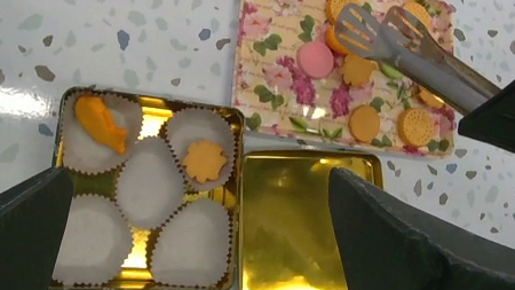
- If a tag for the gripper must sit beside it facing the orange fish-shaped cookie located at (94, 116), should it go on the gripper's left or right side?
A) right B) left
- B
- From the camera's view, which side of the gripper, left or right, is opposite the side the orange fish-shaped cookie is on?
A) left B) right
- B
